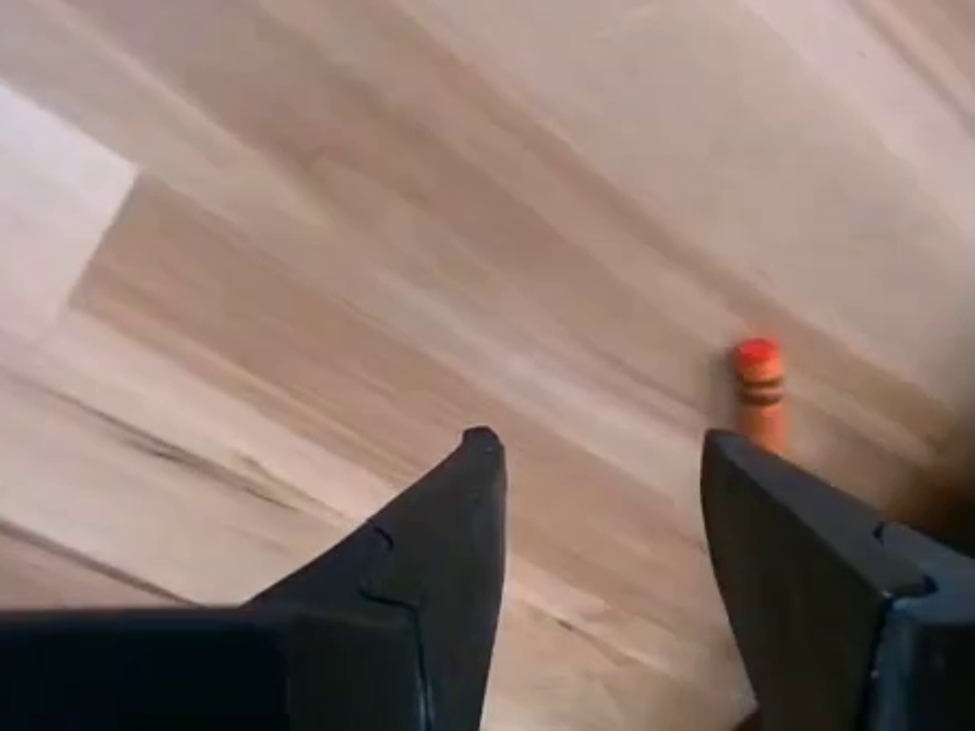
Q1. From where this photo was taken, how far away is the orange crayon @ (760, 361)?
A1. Approximately 15.2 cm.

Q2. With respect to the gripper, is the orange crayon @ (760, 361) located on the left or on the right?
A2. Right, no doubt.

